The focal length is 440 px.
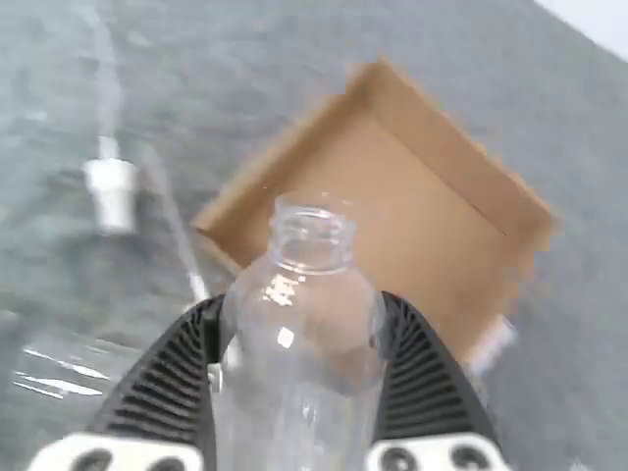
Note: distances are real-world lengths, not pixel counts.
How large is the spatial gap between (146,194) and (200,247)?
0.047m

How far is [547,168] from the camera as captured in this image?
13.65 inches

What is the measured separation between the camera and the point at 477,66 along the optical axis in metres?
0.364

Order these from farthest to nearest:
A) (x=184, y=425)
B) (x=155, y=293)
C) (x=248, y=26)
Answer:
(x=248, y=26) → (x=155, y=293) → (x=184, y=425)

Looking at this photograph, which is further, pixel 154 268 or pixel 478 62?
pixel 478 62

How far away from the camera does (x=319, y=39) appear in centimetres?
33.6

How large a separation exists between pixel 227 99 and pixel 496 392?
0.261 metres

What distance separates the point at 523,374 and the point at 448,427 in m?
0.236

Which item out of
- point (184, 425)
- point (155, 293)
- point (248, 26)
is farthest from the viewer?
point (248, 26)

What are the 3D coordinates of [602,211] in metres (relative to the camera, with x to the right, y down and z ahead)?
(0.217, -0.019, 0.344)

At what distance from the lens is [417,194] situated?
310mm

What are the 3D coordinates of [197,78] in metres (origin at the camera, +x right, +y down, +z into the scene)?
(-0.086, -0.108, 0.304)

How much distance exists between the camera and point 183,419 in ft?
0.279

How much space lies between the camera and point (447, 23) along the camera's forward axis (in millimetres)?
371

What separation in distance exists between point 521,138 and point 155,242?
282mm

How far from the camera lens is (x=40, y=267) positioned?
25.0cm

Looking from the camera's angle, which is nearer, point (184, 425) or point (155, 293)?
point (184, 425)

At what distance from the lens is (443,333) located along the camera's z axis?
273 millimetres

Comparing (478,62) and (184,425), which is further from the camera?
(478,62)

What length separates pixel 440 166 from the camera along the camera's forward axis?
0.307 m

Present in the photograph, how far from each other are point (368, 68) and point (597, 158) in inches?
8.47

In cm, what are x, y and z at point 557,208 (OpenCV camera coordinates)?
(17.7, -2.1, 33.6)

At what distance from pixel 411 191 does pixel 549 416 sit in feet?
0.558
